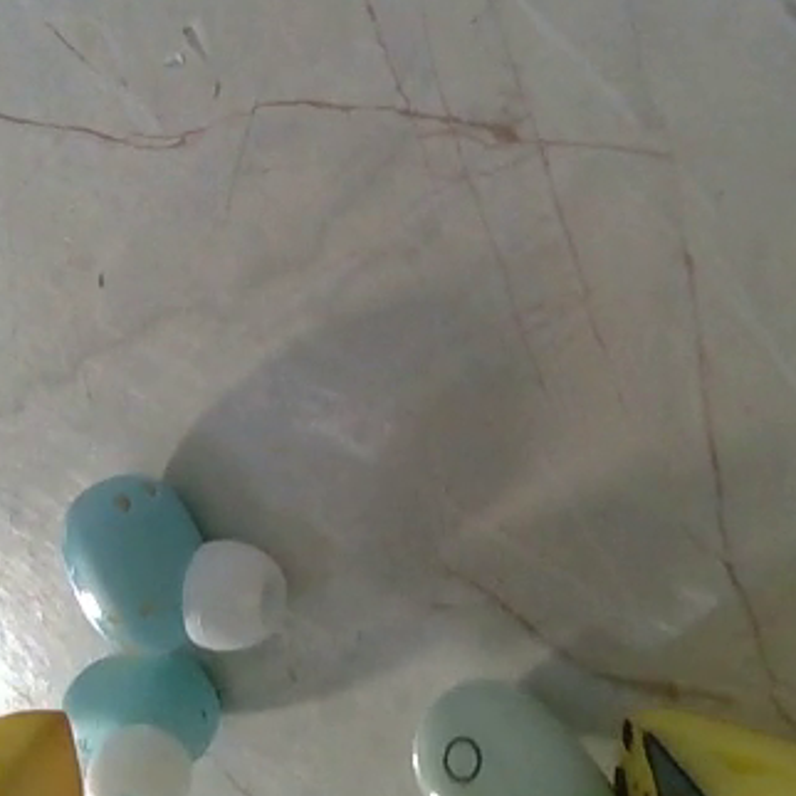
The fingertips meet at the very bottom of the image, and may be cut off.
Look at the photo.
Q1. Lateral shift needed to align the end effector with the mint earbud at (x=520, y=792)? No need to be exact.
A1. Right 16 mm.

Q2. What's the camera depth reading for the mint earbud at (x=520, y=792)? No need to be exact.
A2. Roughly 90 mm.

